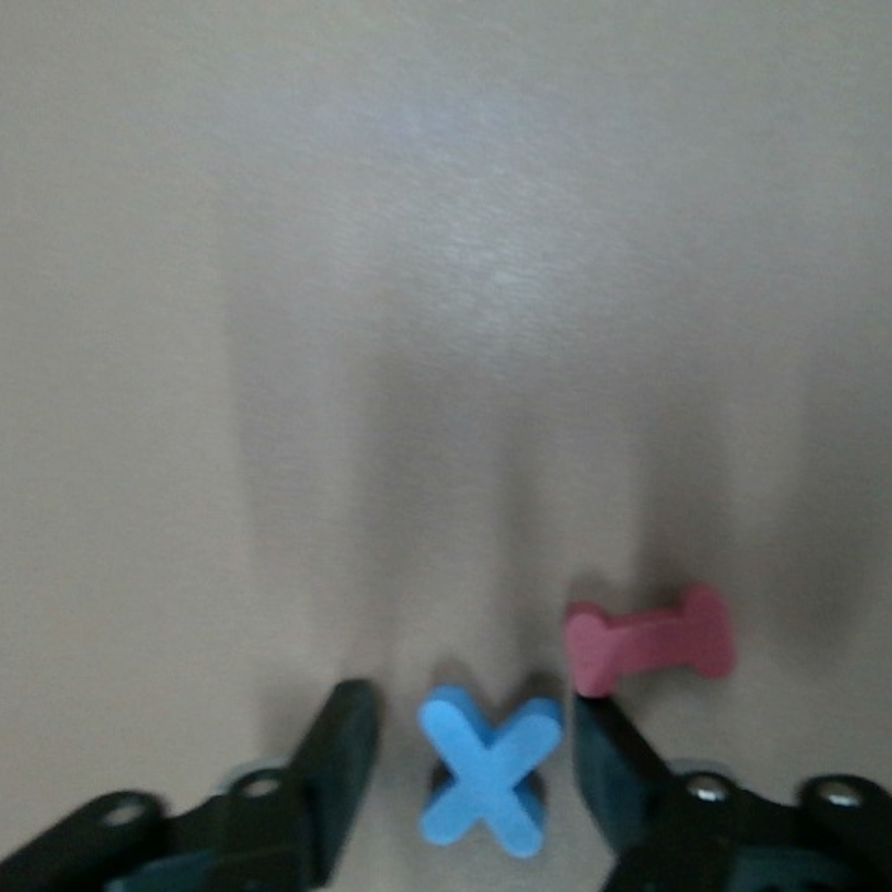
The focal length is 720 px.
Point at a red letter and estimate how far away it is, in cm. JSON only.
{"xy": [651, 640], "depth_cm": 14.0}
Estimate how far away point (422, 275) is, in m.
0.143
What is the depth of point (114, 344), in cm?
14.7
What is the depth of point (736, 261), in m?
0.139
